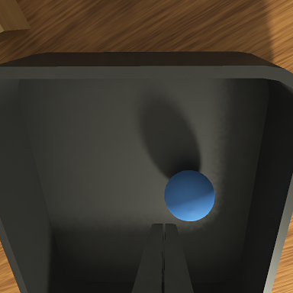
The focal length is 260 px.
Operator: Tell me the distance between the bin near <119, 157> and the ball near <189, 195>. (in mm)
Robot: about 73 mm
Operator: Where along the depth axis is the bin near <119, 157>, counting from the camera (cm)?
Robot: about 23.5 cm
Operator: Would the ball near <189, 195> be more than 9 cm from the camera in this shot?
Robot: yes
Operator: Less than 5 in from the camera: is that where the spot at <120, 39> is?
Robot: no
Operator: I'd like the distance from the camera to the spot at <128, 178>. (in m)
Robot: about 0.244 m
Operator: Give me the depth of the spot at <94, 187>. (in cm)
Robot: about 25.1 cm
